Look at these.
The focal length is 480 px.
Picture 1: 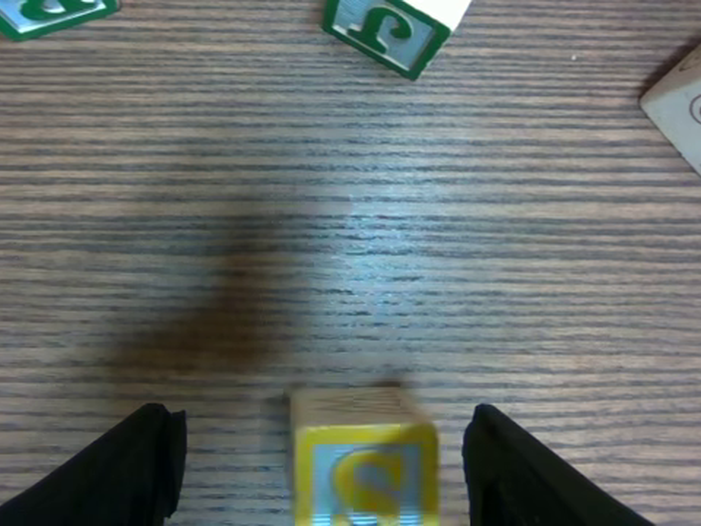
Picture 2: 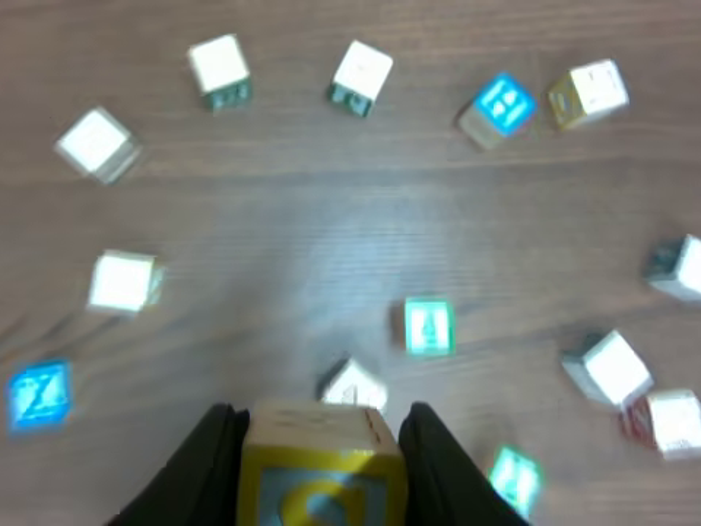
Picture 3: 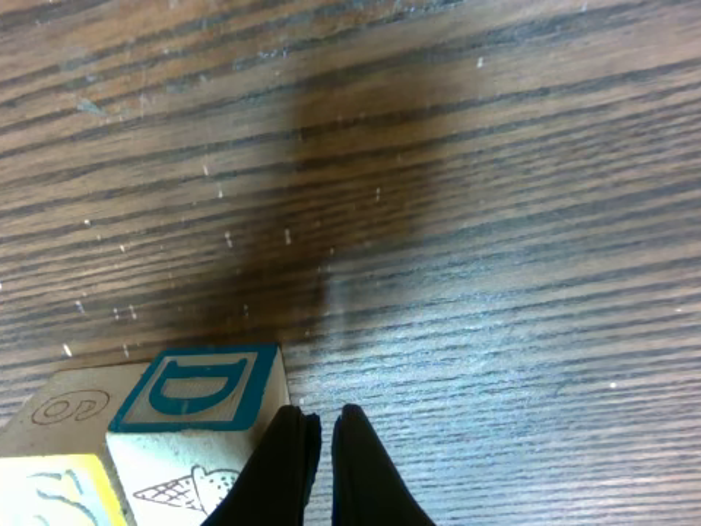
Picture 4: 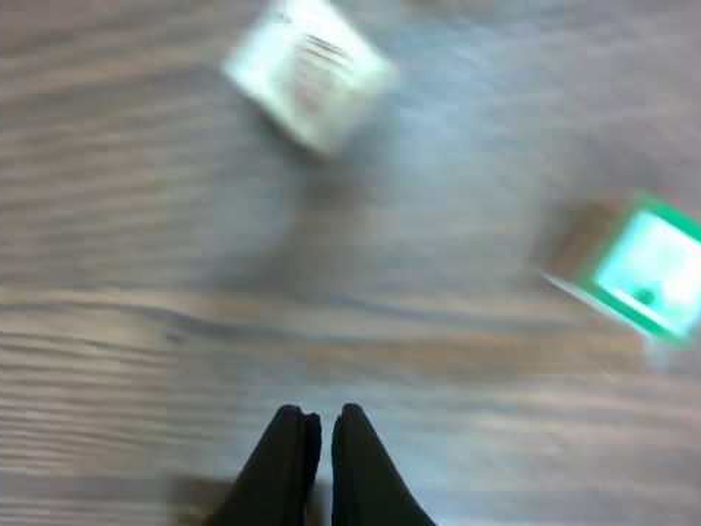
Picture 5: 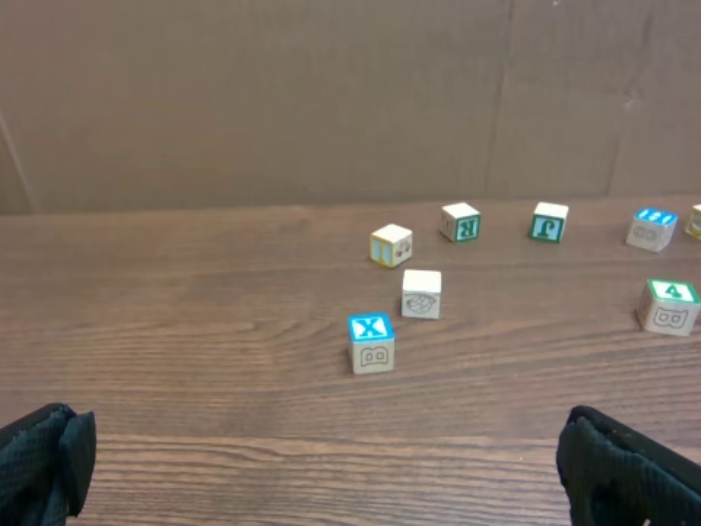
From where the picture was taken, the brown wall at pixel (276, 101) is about 0.58m away.
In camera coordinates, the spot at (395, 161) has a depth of 0.61m.
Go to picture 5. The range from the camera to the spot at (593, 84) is 0.56m.
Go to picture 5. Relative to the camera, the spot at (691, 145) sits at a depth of 0.59m.
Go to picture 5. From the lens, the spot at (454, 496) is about 0.27m away.
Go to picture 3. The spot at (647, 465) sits 0.12m from the camera.
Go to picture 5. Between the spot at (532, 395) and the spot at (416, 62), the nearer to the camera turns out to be the spot at (532, 395).
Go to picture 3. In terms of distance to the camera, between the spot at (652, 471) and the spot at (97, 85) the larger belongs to the spot at (652, 471).
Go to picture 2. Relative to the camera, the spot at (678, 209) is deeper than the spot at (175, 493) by 0.30m.
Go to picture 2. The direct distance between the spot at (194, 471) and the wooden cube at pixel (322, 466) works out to 0.02m.
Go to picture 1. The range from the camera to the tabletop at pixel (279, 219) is 0.13m.
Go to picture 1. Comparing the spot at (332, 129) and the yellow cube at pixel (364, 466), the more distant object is the spot at (332, 129).
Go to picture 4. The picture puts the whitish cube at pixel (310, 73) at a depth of 0.12m.
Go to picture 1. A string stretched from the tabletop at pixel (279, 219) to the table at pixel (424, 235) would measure 0.04m.
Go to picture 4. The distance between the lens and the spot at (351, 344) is 0.16m.
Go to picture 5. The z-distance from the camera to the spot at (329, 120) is 0.59m.
